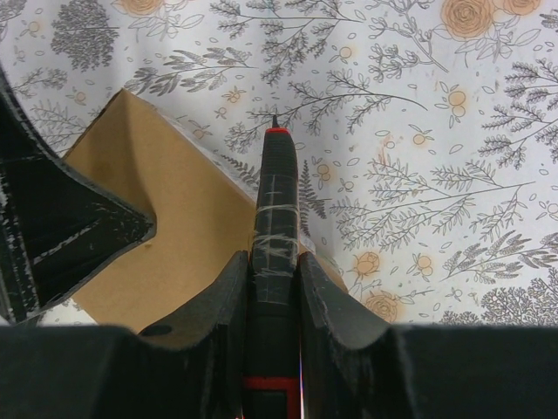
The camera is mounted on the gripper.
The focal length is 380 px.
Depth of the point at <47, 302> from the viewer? Around 15.5 centimetres
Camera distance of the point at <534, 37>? Around 28.8 centimetres
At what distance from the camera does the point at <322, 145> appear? Around 30.4 centimetres
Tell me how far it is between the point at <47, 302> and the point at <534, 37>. Around 36.4 centimetres
